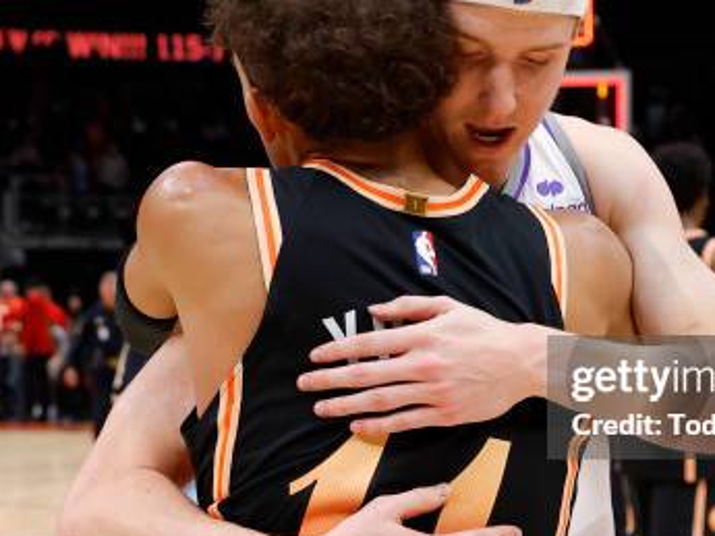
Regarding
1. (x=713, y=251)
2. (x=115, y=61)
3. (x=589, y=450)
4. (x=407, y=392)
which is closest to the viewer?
(x=407, y=392)

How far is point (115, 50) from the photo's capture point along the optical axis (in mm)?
24698

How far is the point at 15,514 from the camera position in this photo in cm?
1034

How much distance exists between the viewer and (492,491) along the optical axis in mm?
1671

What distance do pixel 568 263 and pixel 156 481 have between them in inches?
20.3

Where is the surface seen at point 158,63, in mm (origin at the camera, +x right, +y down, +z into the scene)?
(-3138, -3242, 25249)

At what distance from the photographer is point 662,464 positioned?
579cm

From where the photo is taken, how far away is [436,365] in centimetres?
161

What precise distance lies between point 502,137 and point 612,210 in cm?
28

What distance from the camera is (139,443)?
5.95ft

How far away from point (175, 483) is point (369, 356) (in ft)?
1.05

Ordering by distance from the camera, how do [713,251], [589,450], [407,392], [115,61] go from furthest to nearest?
[115,61], [713,251], [589,450], [407,392]

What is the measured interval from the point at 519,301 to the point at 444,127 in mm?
273

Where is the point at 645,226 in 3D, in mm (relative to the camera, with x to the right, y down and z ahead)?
(384, -55, 2103)

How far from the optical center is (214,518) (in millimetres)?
1701

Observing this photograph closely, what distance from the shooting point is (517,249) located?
1.72 m

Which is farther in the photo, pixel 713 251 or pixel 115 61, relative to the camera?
pixel 115 61

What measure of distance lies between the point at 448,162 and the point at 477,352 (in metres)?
0.37

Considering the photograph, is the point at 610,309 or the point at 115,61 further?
the point at 115,61

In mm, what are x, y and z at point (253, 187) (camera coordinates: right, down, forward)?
(-106, -83, 1638)

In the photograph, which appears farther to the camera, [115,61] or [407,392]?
[115,61]

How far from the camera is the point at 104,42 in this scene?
80.9 feet

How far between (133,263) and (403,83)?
35 cm
